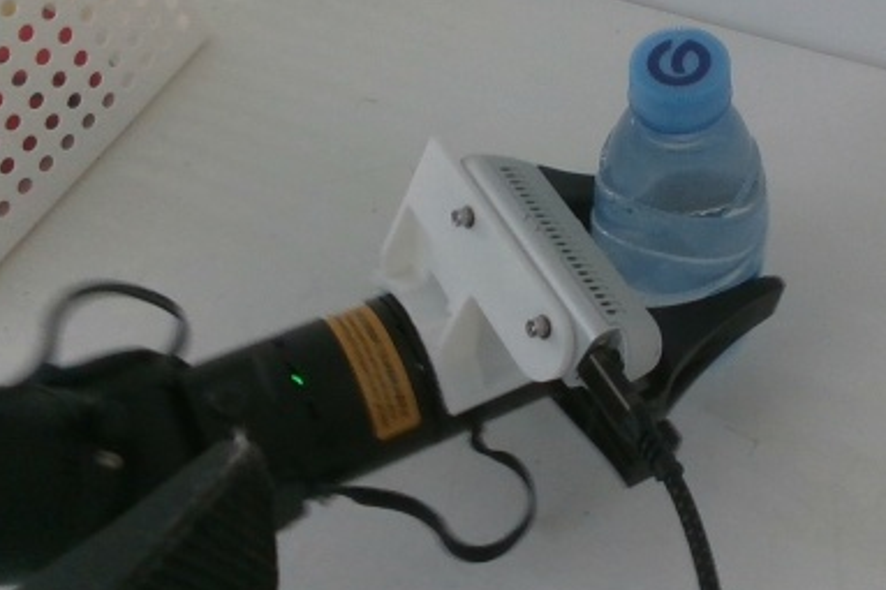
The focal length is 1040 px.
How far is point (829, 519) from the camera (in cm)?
39.6
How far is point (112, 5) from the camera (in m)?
0.53
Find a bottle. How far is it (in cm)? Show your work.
Location: (681, 195)
Endpoints: (597, 167), (762, 167)
Span in the image = 762 - 597 = 165 px
True span: about 5.5 cm
Depth = focal length * true span / span in the image = 1040 * 5.5 / 165 = 34.7 cm
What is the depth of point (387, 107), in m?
0.55
